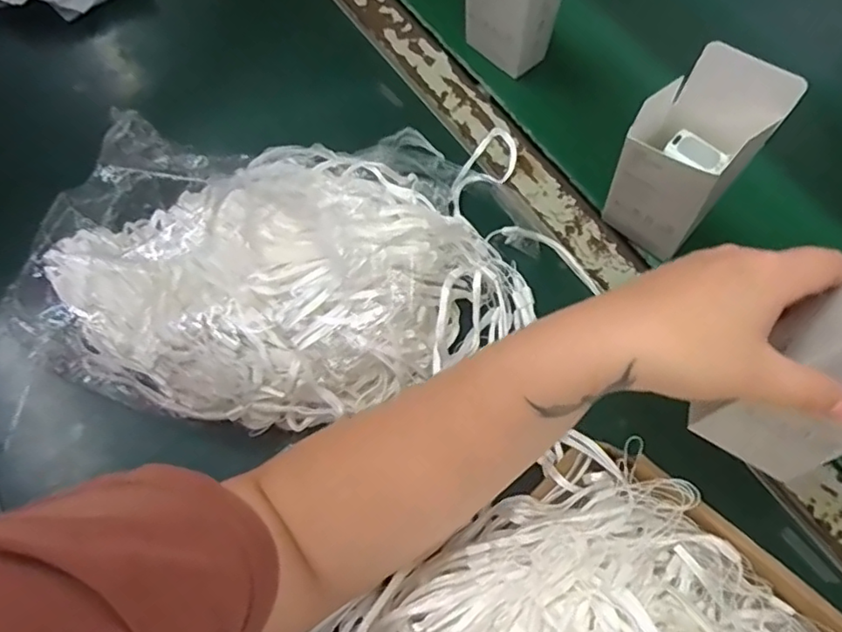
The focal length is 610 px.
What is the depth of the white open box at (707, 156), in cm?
39.8
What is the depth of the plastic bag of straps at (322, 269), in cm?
40.4
